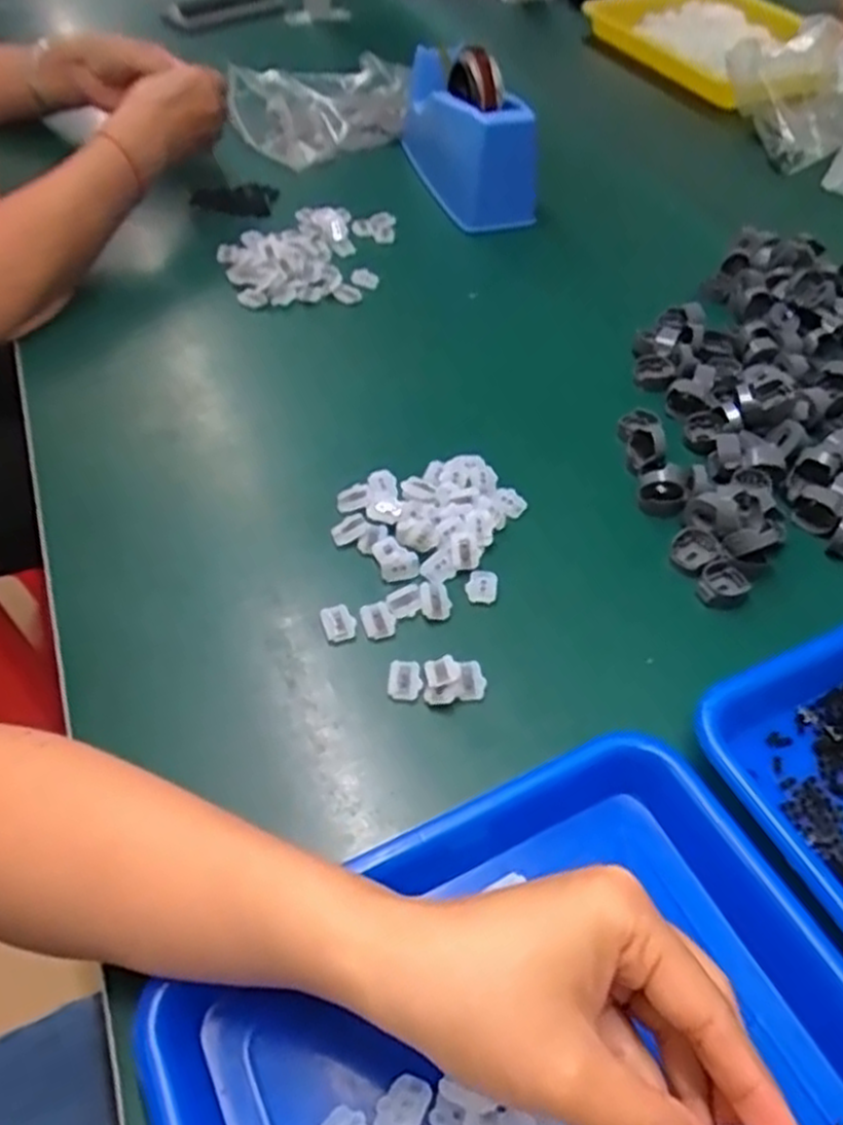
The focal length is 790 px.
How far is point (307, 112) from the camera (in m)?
0.799
